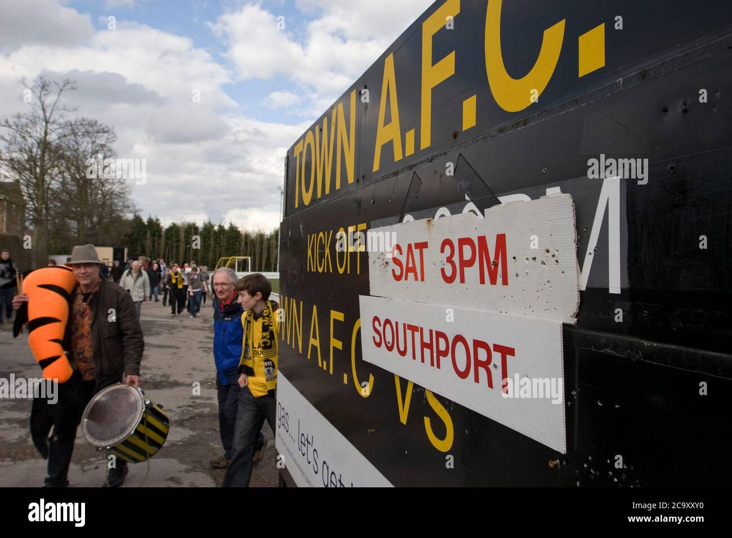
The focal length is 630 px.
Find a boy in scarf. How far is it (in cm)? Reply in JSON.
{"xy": [254, 374], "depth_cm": 466.7}
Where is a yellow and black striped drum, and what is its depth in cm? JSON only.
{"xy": [125, 423], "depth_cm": 432.6}
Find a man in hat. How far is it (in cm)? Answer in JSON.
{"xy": [92, 357], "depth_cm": 451.8}
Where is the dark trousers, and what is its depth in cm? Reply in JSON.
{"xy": [66, 439], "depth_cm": 444.9}
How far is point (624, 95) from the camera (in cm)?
198.7
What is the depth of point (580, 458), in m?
2.053
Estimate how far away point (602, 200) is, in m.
2.008
